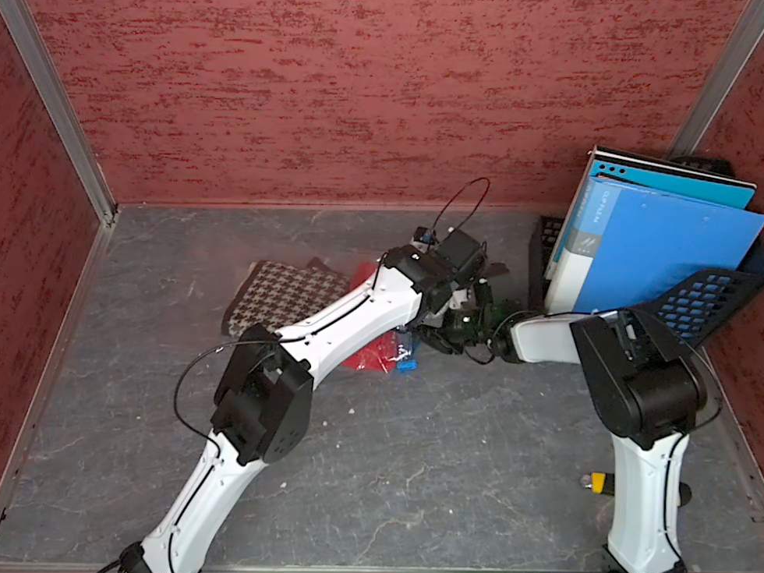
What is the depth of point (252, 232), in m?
1.192
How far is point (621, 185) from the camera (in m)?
0.861
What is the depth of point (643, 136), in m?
1.121
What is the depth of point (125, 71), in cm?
101.2
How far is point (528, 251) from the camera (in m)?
1.162
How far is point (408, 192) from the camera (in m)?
1.239
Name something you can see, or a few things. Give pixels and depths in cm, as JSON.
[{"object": "teal document folder", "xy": [605, 166], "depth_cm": 87.6}]
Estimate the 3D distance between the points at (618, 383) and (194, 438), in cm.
64.5
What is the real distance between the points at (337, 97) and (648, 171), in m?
0.538
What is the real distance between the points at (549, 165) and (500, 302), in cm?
44.5
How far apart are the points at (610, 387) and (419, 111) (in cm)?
64.6
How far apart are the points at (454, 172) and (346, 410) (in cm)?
54.2
